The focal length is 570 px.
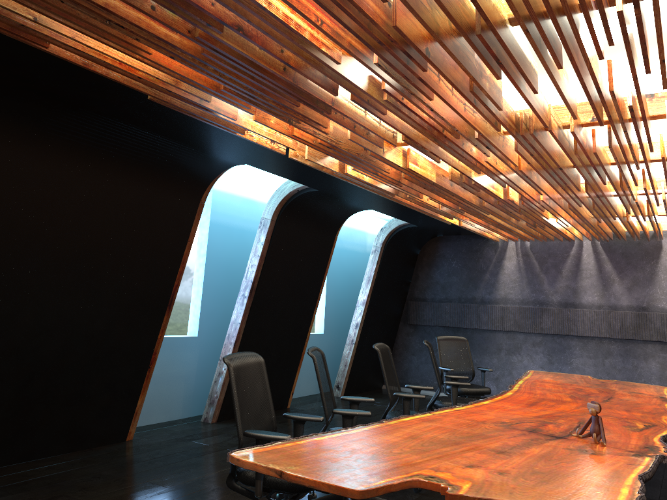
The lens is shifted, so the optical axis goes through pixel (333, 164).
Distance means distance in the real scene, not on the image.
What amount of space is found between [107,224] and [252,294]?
260cm

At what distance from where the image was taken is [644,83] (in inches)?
193

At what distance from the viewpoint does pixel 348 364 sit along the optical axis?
10.2 meters

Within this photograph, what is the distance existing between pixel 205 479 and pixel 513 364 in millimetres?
6862

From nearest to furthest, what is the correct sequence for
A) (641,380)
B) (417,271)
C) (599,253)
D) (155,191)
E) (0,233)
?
1. (0,233)
2. (155,191)
3. (641,380)
4. (599,253)
5. (417,271)

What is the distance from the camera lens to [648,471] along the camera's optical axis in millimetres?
2982

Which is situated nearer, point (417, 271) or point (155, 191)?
point (155, 191)

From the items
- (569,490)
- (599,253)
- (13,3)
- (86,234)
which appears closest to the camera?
(569,490)

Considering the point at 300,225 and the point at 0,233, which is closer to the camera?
the point at 0,233

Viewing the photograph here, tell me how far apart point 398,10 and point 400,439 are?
2.48 meters

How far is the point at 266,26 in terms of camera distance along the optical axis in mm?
2923

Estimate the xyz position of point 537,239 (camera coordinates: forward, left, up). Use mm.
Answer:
(10171, -3636, -1334)

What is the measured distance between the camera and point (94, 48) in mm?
3250

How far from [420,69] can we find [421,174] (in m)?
2.53

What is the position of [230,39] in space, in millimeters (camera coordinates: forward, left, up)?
(3093, 559, 677)

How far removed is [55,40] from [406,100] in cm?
216

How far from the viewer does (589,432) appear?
3738mm

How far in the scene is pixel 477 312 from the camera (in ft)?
35.6

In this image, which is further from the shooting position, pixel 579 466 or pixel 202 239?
pixel 202 239

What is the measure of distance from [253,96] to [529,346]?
27.6ft

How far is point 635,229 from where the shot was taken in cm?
882

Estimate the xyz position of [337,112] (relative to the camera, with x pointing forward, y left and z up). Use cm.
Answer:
(429, -3, 39)

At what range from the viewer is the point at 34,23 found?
9.94 ft
